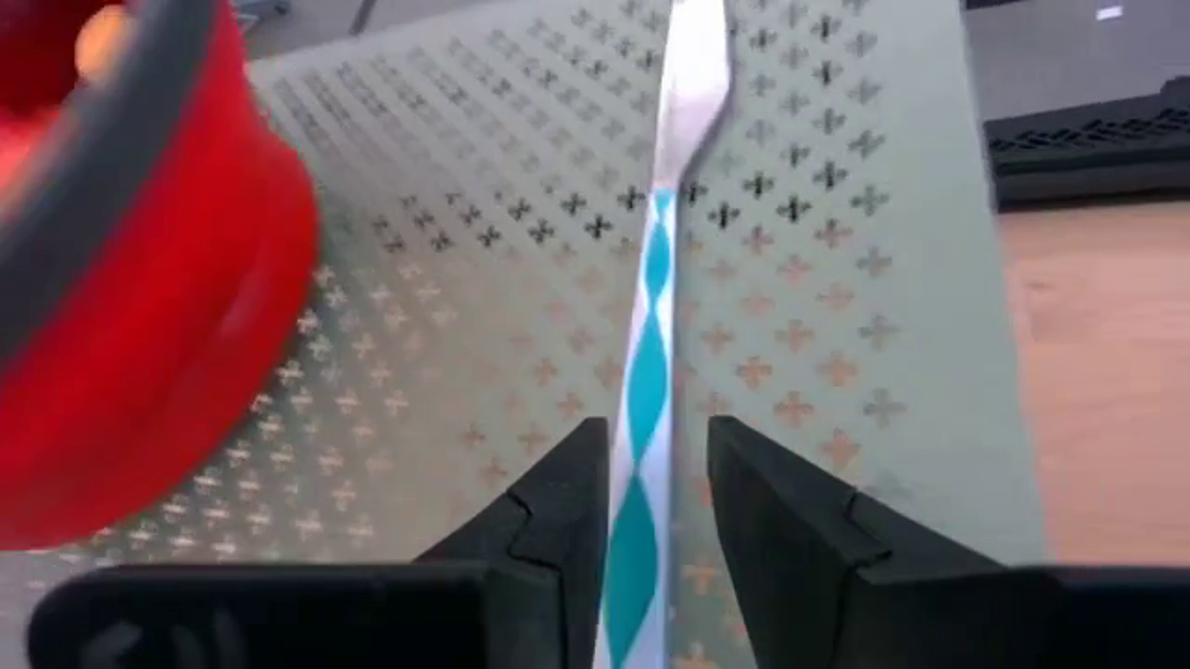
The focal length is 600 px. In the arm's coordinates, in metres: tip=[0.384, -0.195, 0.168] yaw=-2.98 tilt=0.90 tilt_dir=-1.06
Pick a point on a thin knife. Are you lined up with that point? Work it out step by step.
Thin knife: at (666, 203)
Where the gripper would land if lowered vertically: (675, 455)
Error right in the picture ≈ 0.000 m
Error up in the picture ≈ 0.065 m
Picture right, in the arm's axes = (cos(yaw), sin(yaw)) = (cos(-2.98), sin(-2.98)) = (-0.987, -0.161)
Picture up, in the arm's axes = (-sin(yaw), cos(yaw)) = (0.161, -0.987)
Move = error right × picture right + error up × picture up = 0.000 × (-0.987, -0.161) + 0.065 × (0.161, -0.987) = (0.010, -0.064) m
Goal = tip + move = (0.384, -0.195) + (0.010, -0.064) = (0.394, -0.259) m
Length of the move = √(0.010² + (-0.064)²) = 0.065 m
Lined up (within 0.02 m)? 0.065 ≥ 0.02, so no
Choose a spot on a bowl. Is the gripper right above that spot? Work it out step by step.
Bowl: at (129, 279)
Where the gripper would land if lowered vertically: (675, 455)
Error right in the picture ≈ -0.082 m
Error up in the picture ≈ 0.025 m
Picture right, in the arm's axes = (cos(yaw), sin(yaw)) = (cos(-2.98), sin(-2.98)) = (-0.987, -0.161)
Picture up, in the arm's axes = (-sin(yaw), cos(yaw)) = (0.161, -0.987)
Move = error right × picture right + error up × picture up = -0.082 × (-0.987, -0.161) + 0.025 × (0.161, -0.987) = (0.085, -0.011) m
Goal = tip + move = (0.384, -0.195) + (0.085, -0.011) = (0.469, -0.206) m
Length of the move = √(0.085² + (-0.011)²) = 0.086 m
Lined up (within 0.02 m)? 0.086 ≥ 0.02, so no
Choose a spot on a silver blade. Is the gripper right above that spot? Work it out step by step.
Silver blade: at (692, 75)
Where the gripper would land if lowered vertically: (675, 455)
Error right in the picture ≈ 0.010 m
Error up in the picture ≈ 0.106 m
Picture right, in the arm's axes = (cos(yaw), sin(yaw)) = (cos(-2.98), sin(-2.98)) = (-0.987, -0.161)
Picture up, in the arm's axes = (-sin(yaw), cos(yaw)) = (0.161, -0.987)
Move = error right × picture right + error up × picture up = 0.010 × (-0.987, -0.161) + 0.106 × (0.161, -0.987) = (0.007, -0.106) m
Goal = tip + move = (0.384, -0.195) + (0.007, -0.106) = (0.391, -0.301) m
Length of the move = √(0.007² + (-0.106)²) = 0.106 m
Lined up (within 0.02 m)? 0.106 ≥ 0.02, so no
